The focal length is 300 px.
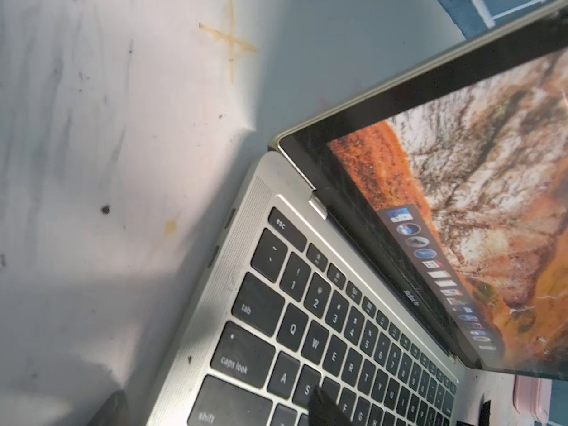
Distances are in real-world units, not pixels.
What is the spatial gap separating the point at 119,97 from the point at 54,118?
2.0 centimetres

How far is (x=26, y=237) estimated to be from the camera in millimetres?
66

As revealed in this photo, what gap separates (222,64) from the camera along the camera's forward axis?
11.6cm

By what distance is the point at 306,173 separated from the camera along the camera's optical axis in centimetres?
14.2

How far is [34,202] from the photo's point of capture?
68mm

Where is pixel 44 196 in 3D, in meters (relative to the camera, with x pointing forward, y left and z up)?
(0.070, 0.064, 0.004)

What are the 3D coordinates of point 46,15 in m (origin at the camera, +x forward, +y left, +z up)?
(0.072, 0.064, 0.050)

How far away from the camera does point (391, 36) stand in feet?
0.744

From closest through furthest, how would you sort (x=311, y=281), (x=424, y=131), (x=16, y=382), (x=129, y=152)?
1. (x=16, y=382)
2. (x=129, y=152)
3. (x=424, y=131)
4. (x=311, y=281)

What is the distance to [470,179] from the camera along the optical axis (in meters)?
0.129

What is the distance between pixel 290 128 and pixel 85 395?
111 millimetres

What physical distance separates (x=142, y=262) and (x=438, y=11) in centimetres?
32.9

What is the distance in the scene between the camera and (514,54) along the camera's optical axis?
94 mm

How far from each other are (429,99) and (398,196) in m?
0.044

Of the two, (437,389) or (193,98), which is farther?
(437,389)

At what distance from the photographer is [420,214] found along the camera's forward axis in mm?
149

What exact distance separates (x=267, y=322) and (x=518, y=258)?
11.7 cm

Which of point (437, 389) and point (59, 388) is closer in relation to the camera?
point (59, 388)

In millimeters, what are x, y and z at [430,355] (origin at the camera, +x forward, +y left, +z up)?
(260, -108, -102)

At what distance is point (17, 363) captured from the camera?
0.209 ft

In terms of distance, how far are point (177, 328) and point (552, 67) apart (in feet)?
0.412

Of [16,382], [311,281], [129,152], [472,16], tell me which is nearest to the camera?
[16,382]

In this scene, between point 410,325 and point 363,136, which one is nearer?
point 363,136
